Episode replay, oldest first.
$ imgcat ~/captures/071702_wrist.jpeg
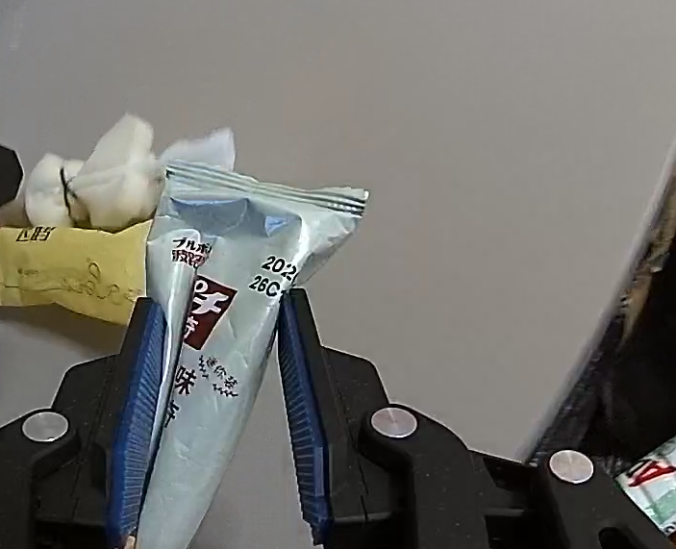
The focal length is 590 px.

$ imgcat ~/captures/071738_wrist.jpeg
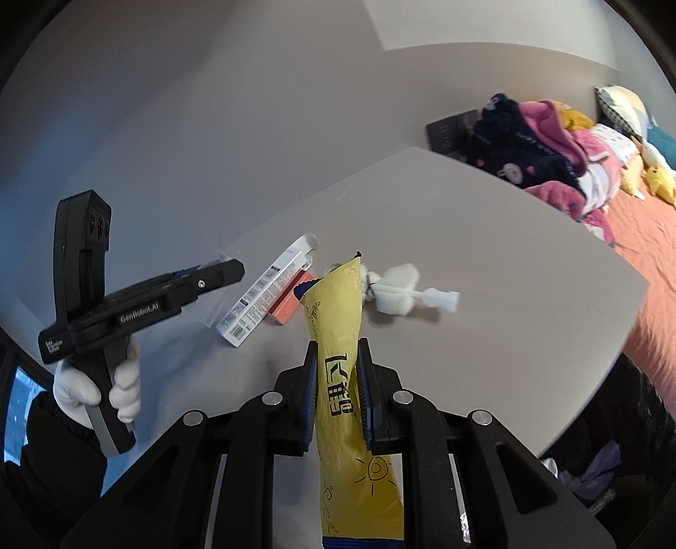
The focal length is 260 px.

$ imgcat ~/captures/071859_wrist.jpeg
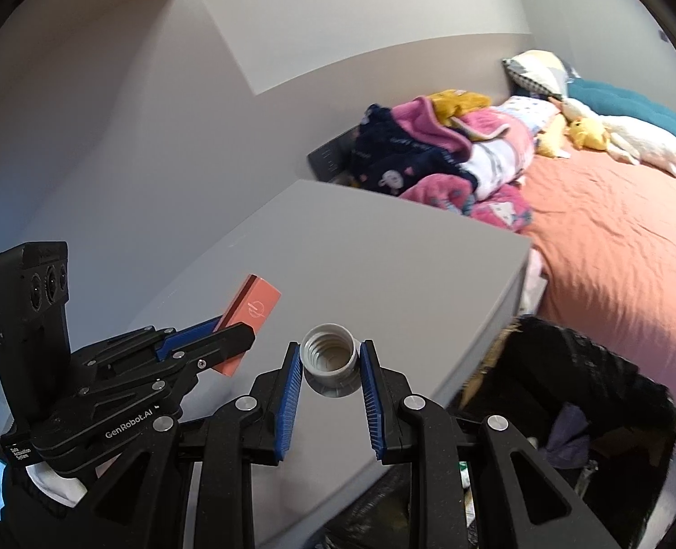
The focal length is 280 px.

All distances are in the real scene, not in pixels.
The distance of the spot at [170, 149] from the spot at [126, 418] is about 486 millimeters.
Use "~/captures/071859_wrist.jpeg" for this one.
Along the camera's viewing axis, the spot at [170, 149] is 403 millimeters out.
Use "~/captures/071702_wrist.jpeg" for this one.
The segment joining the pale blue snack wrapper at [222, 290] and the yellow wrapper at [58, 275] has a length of 127 millimeters.
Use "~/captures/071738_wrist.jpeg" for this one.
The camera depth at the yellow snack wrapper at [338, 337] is 112 millimeters.
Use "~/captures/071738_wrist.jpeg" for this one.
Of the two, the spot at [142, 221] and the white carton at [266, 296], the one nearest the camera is the white carton at [266, 296].
